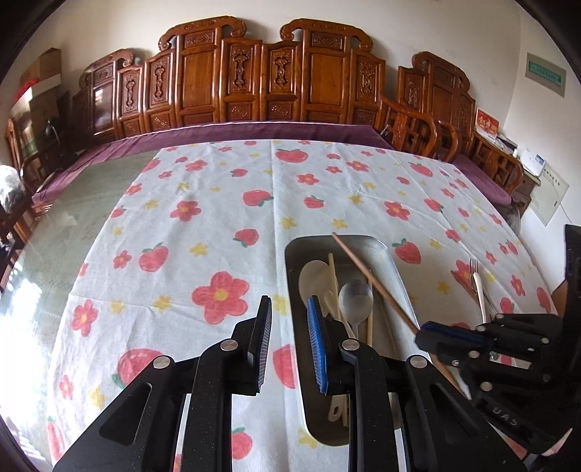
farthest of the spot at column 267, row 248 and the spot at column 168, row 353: the spot at column 267, row 248
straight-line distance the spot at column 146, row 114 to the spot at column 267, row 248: 1.30 m
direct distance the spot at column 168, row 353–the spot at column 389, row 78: 1.55 m
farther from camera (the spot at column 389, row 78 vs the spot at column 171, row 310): the spot at column 389, row 78
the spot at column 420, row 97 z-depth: 0.98 m
